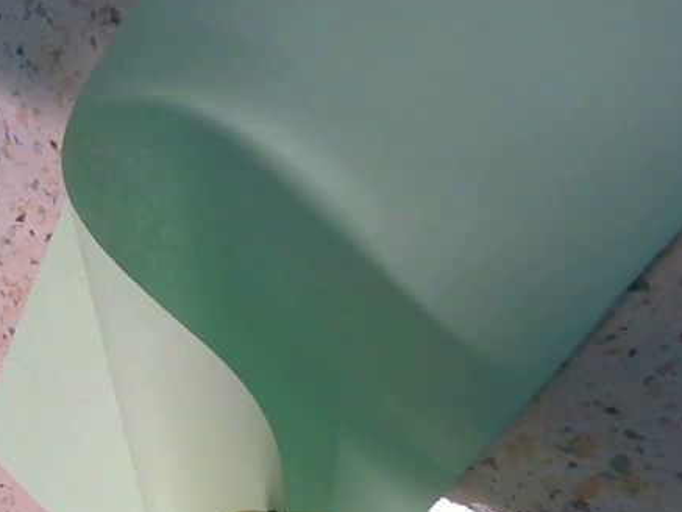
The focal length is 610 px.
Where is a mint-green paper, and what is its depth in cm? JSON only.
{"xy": [384, 163], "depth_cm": 9.9}
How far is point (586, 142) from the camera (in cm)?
8.6
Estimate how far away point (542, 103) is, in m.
0.09
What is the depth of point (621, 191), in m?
0.09
